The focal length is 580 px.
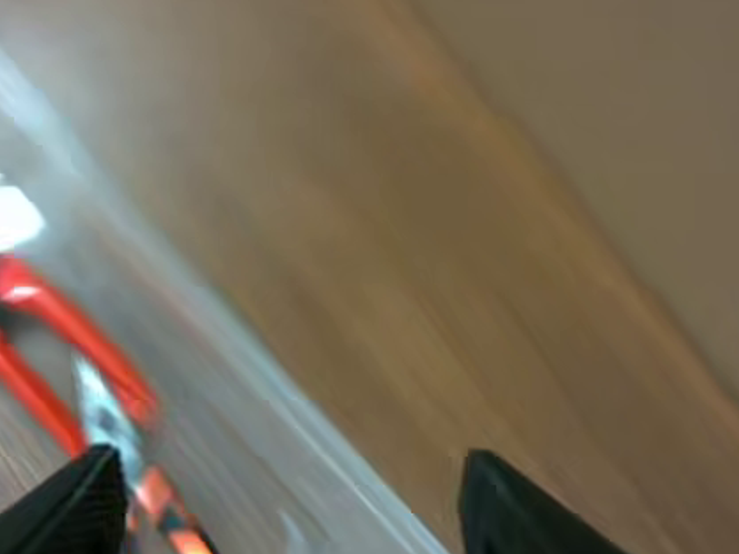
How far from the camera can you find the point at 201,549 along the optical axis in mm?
257

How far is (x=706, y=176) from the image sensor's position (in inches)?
13.17

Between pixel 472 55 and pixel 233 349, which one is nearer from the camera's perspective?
pixel 233 349

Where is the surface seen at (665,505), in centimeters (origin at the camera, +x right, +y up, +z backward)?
(16.8, -13.2, -35.8)

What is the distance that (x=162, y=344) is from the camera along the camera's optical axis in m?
0.276

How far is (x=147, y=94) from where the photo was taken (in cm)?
31.0

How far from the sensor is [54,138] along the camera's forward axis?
0.929ft

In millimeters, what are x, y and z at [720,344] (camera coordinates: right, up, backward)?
(218, -42, -392)

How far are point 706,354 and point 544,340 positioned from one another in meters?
0.120

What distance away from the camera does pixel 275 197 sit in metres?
0.322

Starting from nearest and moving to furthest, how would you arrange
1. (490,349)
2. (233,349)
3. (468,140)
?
(233,349)
(490,349)
(468,140)

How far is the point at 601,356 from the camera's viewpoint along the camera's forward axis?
0.372 meters

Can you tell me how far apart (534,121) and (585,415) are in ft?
0.610

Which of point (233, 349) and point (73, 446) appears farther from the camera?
point (233, 349)

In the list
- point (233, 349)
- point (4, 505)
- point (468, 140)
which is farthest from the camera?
point (468, 140)

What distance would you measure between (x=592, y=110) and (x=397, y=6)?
0.484 ft

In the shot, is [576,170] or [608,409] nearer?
[608,409]

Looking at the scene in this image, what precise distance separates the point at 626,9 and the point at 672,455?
256 millimetres

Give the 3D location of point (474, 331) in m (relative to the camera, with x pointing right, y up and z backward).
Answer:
(0.059, -0.032, -0.344)

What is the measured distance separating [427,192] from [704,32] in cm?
15.5

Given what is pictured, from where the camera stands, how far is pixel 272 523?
27.3cm

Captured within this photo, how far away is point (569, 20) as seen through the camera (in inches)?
13.12

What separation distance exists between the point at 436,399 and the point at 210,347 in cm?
12.6
